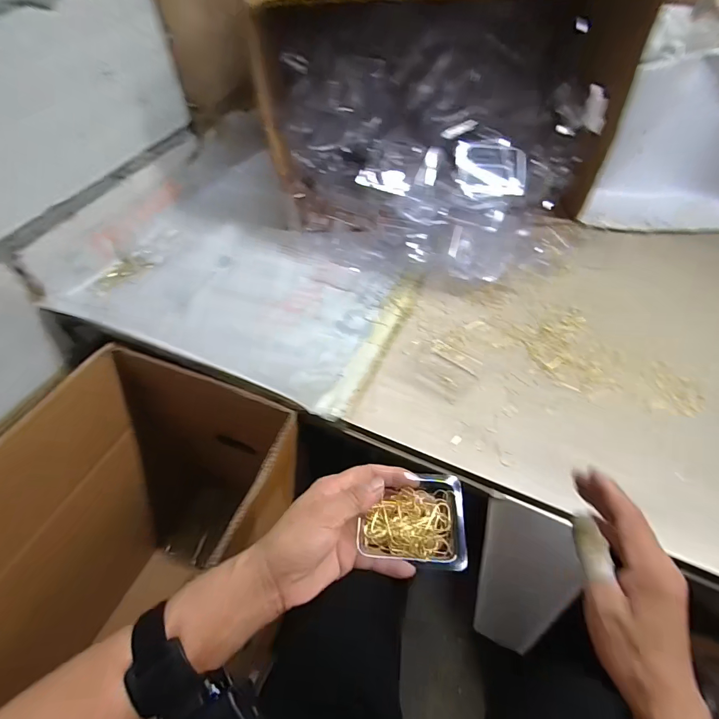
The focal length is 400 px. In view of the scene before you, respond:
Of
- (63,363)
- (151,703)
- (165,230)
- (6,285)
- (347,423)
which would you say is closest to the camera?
(151,703)

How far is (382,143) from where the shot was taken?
2.064 ft

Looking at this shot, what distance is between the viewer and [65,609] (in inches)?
23.87

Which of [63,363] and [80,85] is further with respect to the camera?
[63,363]

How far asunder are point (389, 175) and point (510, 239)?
215 mm

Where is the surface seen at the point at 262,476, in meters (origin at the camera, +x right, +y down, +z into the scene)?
(-0.109, 0.133, 0.447)

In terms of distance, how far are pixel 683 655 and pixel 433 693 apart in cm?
84.9

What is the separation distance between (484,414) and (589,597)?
0.23m

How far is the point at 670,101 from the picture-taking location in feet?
2.41

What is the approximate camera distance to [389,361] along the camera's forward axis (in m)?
0.54

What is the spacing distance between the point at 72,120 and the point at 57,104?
2.4cm

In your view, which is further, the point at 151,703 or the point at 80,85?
the point at 80,85

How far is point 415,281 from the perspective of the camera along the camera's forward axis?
2.104ft

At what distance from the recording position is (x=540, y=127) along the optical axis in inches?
25.39

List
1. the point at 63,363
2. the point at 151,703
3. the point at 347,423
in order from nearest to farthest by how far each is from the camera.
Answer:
the point at 151,703
the point at 347,423
the point at 63,363

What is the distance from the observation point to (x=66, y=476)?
1.903ft

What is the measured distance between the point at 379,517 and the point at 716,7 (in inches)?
46.96

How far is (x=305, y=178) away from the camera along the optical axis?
0.65m

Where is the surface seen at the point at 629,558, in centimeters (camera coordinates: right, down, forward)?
(18.5, 13.7, 27.2)

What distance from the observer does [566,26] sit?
2.301 ft

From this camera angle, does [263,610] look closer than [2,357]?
Yes

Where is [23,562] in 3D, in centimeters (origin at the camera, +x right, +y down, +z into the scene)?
(-46.7, 28.3, 55.0)

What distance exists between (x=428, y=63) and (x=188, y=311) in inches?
20.74
